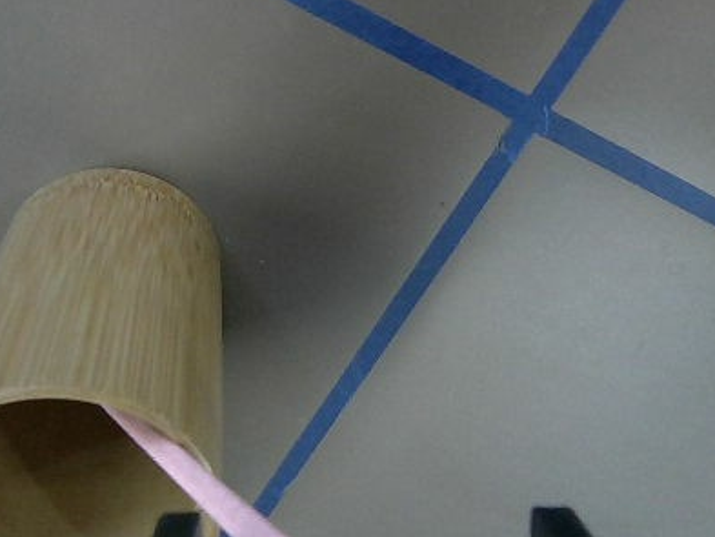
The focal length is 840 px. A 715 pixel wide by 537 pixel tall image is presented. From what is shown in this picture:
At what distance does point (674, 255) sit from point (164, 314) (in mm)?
216

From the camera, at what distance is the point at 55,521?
253 millimetres

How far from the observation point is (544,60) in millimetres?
300

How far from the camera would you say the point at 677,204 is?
337 mm

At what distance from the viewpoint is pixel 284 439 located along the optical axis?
14.66 inches

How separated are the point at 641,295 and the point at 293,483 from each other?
0.567 ft

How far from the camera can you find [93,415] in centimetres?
29.3

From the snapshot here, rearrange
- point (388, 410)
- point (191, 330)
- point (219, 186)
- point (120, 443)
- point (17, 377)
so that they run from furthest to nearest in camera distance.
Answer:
1. point (388, 410)
2. point (219, 186)
3. point (120, 443)
4. point (191, 330)
5. point (17, 377)

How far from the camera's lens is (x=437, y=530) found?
41.3cm

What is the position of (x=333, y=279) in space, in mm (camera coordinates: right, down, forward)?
(-10, 4, 334)

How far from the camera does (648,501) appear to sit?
421mm

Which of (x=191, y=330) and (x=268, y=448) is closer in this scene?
(x=191, y=330)

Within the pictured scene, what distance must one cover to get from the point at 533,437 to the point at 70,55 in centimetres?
25.7

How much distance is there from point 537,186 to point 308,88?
9.7 centimetres

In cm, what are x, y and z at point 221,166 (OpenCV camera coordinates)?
(-5.0, -3.7, 30.4)

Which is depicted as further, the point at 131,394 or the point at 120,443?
the point at 120,443

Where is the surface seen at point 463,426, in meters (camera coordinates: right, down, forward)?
(0.047, 0.071, 0.382)

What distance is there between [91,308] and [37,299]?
0.053 feet

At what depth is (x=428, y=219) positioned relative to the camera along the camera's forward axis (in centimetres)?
32.6

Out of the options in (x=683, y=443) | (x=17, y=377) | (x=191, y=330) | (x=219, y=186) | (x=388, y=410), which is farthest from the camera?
(x=683, y=443)

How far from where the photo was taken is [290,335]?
34.5 cm

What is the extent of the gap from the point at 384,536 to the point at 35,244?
235 mm

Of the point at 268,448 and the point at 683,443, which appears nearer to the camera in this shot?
the point at 268,448
